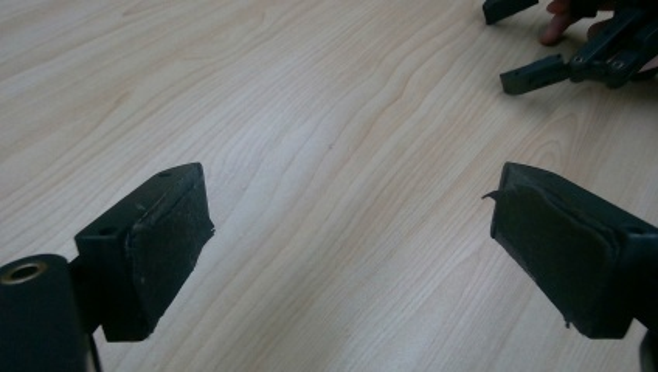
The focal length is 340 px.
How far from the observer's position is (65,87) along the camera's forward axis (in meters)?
0.216

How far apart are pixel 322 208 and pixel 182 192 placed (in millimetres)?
125

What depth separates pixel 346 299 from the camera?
0.183 meters

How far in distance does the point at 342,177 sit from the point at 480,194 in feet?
0.308

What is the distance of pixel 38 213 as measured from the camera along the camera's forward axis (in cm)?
18.1

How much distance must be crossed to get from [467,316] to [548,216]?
5.28 inches

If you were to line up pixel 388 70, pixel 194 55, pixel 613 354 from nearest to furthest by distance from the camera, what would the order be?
pixel 613 354 < pixel 194 55 < pixel 388 70

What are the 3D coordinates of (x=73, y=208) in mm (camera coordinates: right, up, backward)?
(-141, -12, -184)

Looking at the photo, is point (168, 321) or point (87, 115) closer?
point (168, 321)

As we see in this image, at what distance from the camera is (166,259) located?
0.075 m

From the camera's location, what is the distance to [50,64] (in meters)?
0.222

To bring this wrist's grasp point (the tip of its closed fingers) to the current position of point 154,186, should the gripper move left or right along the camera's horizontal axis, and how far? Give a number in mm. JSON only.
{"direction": "left", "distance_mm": 52}

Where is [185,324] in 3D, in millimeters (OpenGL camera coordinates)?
(-72, -69, -168)

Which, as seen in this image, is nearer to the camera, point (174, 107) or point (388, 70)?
point (174, 107)

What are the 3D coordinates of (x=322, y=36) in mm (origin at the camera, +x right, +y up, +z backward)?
(-6, 119, -267)

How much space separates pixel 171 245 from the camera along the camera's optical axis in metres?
0.077

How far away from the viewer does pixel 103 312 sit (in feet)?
0.211

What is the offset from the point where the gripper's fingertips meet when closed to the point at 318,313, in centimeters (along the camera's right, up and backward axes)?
(-1.5, -6.6, -6.7)

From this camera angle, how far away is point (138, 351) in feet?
0.527

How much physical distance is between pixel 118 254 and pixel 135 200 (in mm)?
16

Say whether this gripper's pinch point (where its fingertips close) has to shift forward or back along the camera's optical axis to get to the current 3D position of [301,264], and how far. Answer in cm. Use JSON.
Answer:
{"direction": "forward", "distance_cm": 7.7}

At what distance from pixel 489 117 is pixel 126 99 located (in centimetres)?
25.7

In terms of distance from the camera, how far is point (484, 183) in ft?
0.752

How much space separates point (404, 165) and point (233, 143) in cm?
11.3

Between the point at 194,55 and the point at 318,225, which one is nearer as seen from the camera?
the point at 318,225

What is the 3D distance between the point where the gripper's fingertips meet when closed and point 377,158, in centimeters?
11.8

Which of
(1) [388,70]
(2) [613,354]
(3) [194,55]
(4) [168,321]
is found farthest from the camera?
(1) [388,70]
